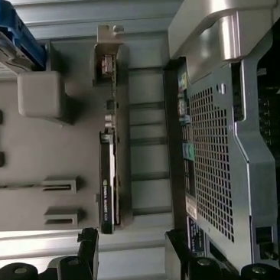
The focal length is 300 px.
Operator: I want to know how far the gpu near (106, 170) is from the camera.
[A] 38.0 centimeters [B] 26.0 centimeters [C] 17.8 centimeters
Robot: [B] 26.0 centimeters
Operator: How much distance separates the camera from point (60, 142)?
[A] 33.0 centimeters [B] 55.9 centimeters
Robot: [A] 33.0 centimeters
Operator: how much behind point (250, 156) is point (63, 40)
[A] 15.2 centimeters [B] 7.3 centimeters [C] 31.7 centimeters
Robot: [A] 15.2 centimeters
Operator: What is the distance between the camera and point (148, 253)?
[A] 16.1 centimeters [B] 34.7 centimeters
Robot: [B] 34.7 centimeters
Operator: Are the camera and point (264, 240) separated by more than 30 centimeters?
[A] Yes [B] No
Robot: [B] No
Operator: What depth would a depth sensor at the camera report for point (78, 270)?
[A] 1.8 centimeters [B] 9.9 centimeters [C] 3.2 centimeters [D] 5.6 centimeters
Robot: [B] 9.9 centimeters
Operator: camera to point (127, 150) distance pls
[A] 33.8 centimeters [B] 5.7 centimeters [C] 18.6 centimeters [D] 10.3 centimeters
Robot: [A] 33.8 centimeters
